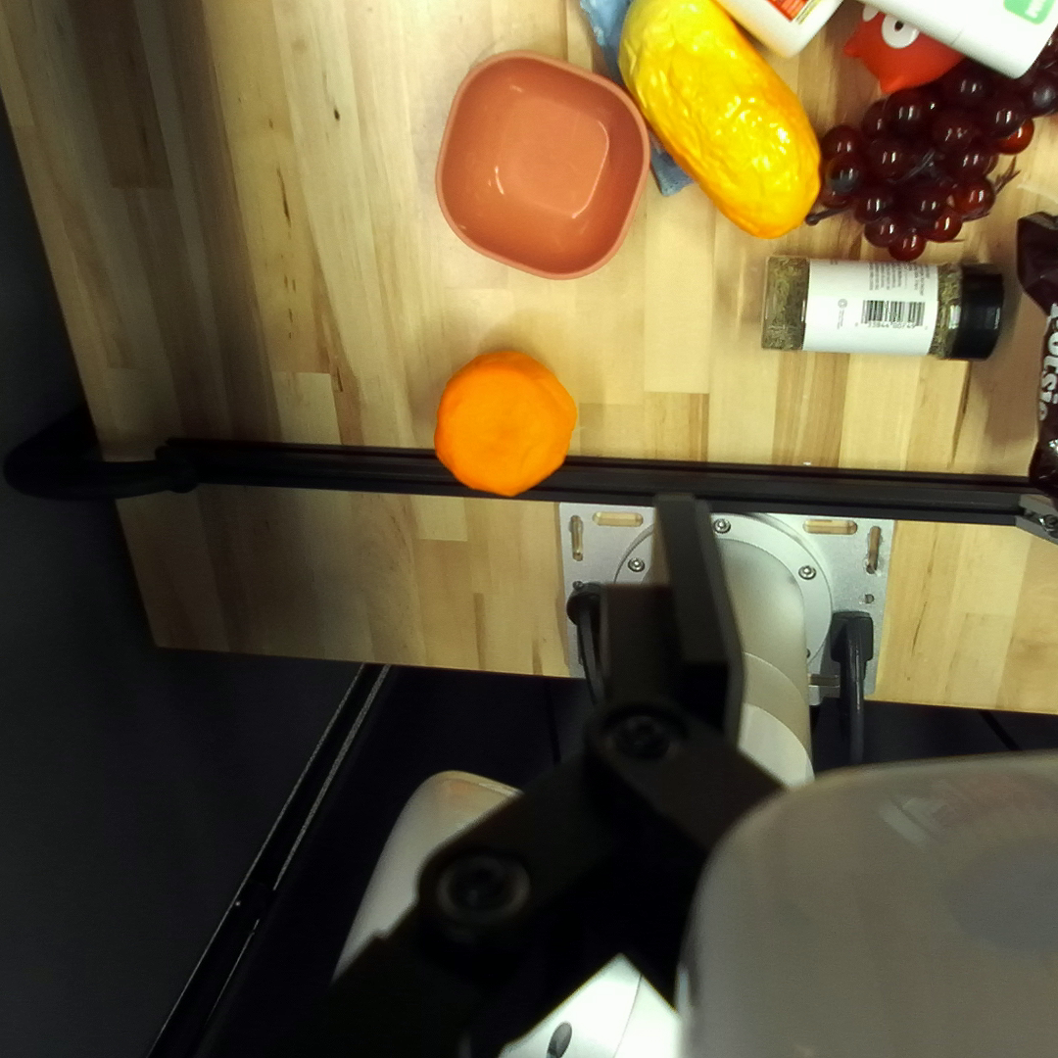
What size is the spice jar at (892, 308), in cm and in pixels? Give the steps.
Physical size ~ 10.7 cm
Edges: (764, 302), (1003, 314)
Size in the image = sqrt((1003 - 764)**2 + (314 - 302)**2) = 239 px
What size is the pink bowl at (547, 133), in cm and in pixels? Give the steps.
Physical size ~ 9.4 cm
Edges: (508, 264), (573, 67)
Size in the image = sqrt((573 - 508)**2 + (264 - 67)**2) = 207 px
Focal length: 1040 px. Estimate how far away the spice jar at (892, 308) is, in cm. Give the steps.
Depth = focal length * physical size / size in the image = 1040 * 10.7 / 239 = 46.6 cm
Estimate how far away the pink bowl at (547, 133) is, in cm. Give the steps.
Depth = focal length * physical size / size in the image = 1040 * 9.4 / 207 = 47.2 cm
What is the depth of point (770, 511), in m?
0.566
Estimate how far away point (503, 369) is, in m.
0.517
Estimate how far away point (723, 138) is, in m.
0.440
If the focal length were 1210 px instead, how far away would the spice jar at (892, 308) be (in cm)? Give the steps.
Depth = focal length * physical size / size in the image = 1210 * 10.7 / 239 = 54.2 cm
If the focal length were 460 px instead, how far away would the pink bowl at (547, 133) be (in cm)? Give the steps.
Depth = focal length * physical size / size in the image = 460 * 9.4 / 207 = 20.9 cm
